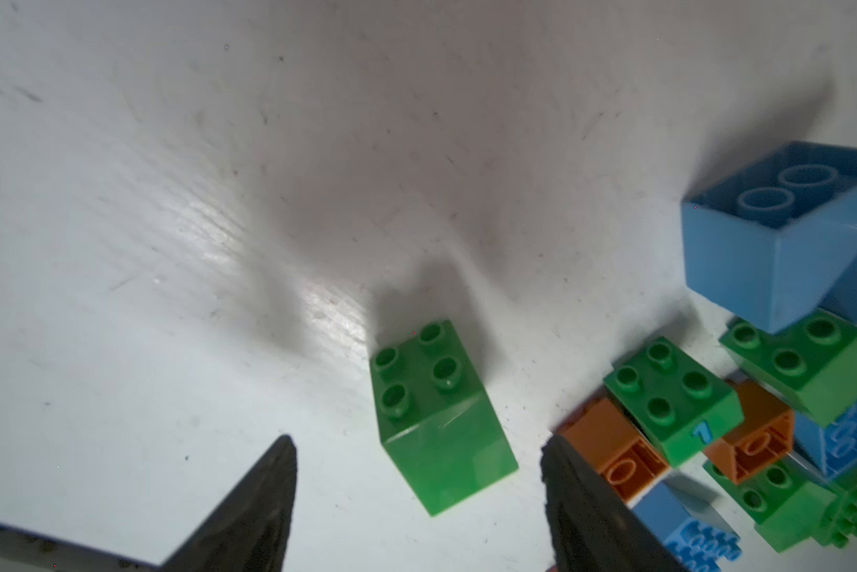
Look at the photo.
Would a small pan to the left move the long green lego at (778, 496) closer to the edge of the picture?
yes
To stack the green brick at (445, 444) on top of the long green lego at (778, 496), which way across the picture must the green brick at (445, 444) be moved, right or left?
right
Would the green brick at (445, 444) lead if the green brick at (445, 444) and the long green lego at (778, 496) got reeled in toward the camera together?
yes
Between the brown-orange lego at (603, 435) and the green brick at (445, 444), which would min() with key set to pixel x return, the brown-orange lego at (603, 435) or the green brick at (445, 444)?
the green brick
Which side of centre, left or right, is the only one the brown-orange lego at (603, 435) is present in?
right
